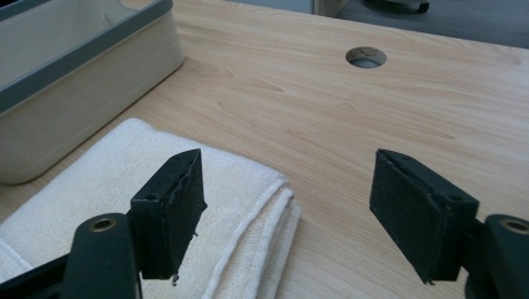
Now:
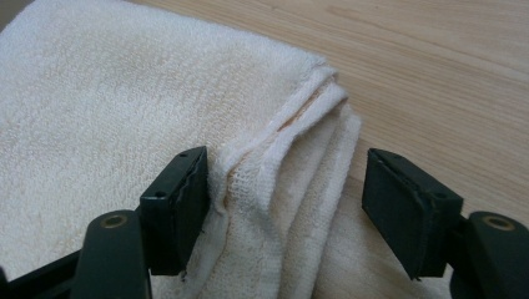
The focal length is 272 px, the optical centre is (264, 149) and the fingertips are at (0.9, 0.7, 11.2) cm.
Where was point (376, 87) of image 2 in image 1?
[313, 186]
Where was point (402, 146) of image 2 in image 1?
[325, 224]
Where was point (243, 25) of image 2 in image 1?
[235, 140]
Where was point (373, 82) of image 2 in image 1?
[312, 183]
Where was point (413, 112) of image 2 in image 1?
[333, 203]
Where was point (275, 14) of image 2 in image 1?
[254, 130]
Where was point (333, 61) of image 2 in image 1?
[289, 167]
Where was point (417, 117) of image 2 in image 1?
[335, 207]
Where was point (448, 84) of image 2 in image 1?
[354, 186]
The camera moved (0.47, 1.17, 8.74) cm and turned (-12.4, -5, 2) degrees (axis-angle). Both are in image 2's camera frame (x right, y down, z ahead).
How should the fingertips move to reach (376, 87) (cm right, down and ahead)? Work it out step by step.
Match in image 1: (313, 186)
Lens distortion: small
Corrected for the turn = (313, 186) rotated by (12.4, 5, -2) degrees = (338, 125)
Parallax in x = 338 - 376 = -38 px
Pixels from centre = 338 - 264 = 74 px
Depth = (focal length * move right - pixels from centre * move ahead) / parallax = (272 * 0.47 - 74 * 8.74) / (-38) = (127.84 - 646.76) / (-38) = -518.92 / (-38) = 13.7 cm
Right of the camera = (x - centre x) * depth / focal length = (376 - 264) * 13.7 / 272 = 5.6 cm
Down from the camera = (y - centre y) * depth / focal length = (87 - 149) * 13.7 / 272 = -3.1 cm
From the fingertips = (right, down, depth) - fingertips = (5.6, -3.1, 13.7) - (0.9, 0.7, 11.2) = (4.7, -3.8, 2.5) cm
If I closed now, would that point be between the fingertips? no
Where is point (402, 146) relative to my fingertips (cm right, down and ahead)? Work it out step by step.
Match in image 1: (325, 224)
Lens distortion: small
Corrected for the turn = (325, 224) rotated by (12.4, 5, -2) degrees = (350, 162)
Parallax in x = 350 - 402 = -52 px
Pixels from centre = 350 - 264 = 86 px
Depth = (focal length * move right - pixels from centre * move ahead) / parallax = (272 * 0.47 - 86 * 8.74) / (-52) = (127.84 - 751.64) / (-52) = -623.8 / (-52) = 12.0 cm
Right of the camera = (x - centre x) * depth / focal length = (402 - 264) * 12.0 / 272 = 6.1 cm
Down from the camera = (y - centre y) * depth / focal length = (146 - 149) * 12.0 / 272 = -0.1 cm
From the fingertips = (right, down, depth) - fingertips = (6.1, -0.1, 12.0) - (0.9, 0.7, 11.2) = (5.2, -0.8, 0.8) cm
If I closed now, would that point be between the fingertips? no
